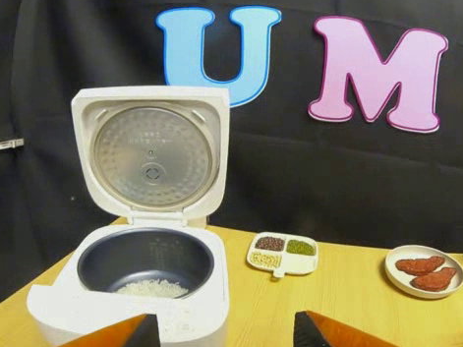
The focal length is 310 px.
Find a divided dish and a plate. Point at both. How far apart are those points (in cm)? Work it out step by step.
Divided dish: at (282, 253), depth ≈ 68.9 cm
Plate: at (425, 272), depth ≈ 56.8 cm
Offset in the image plane ≈ 32.3 cm
Depth offset = 68.9 − 56.8 = 12.1 cm
Distance = √(offset in the image plane² + depth offset²) = √(32.3² + 12.1²) = 34.5 cm
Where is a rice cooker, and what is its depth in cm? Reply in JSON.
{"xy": [142, 306], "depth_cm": 29.6}
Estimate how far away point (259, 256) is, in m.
0.677
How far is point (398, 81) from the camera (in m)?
0.656
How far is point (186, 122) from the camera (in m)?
0.445
